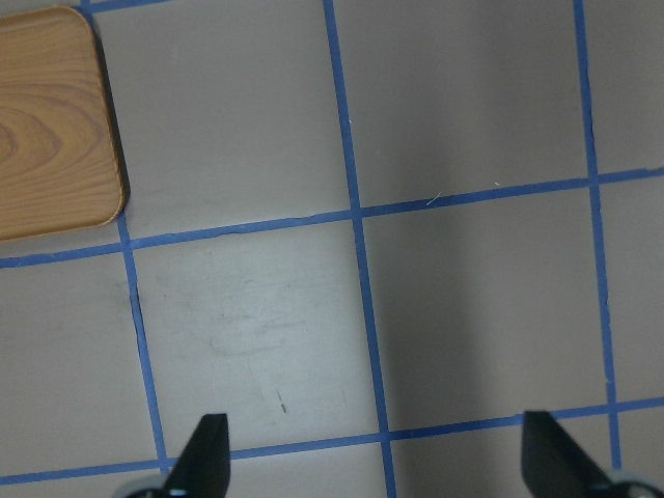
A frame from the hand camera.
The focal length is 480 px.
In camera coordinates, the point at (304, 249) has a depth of 49.6cm.
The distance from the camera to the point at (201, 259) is 49.9cm.
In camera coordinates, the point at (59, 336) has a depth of 51.0cm.
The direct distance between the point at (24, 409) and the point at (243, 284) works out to 27.8cm.
